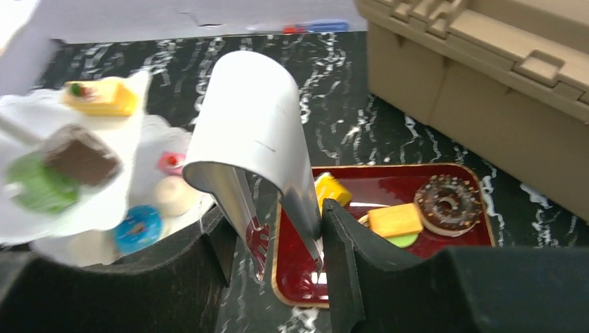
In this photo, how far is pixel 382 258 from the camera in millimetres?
73

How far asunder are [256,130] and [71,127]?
0.262 m

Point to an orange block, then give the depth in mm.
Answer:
(394, 219), 348 mm

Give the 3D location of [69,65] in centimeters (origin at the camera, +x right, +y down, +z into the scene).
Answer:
(-46.9, -21.0, 62.8)

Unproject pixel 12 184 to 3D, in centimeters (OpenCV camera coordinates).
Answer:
(-24.7, 1.6, 26.4)

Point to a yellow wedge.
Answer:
(334, 188)

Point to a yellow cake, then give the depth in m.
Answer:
[103,96], 0.318 m

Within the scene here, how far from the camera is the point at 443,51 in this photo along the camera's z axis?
0.907 ft

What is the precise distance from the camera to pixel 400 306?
51mm

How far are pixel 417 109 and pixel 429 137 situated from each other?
0.043m

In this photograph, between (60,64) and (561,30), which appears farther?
(60,64)

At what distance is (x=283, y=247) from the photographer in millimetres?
372

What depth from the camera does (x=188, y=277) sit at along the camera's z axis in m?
0.074

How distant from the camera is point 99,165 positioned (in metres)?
0.283

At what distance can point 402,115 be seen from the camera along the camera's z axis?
43.8cm

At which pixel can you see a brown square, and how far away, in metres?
(81,155), 0.268 metres

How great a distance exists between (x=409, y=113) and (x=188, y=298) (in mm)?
407

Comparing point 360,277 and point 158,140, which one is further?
point 158,140

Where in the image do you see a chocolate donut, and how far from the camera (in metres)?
(447,201), 0.345 metres

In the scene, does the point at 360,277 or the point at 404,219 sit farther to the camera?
the point at 404,219

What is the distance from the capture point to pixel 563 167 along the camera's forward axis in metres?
0.295

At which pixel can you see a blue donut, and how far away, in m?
[137, 228], 0.387 m

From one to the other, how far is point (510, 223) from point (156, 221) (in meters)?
0.431
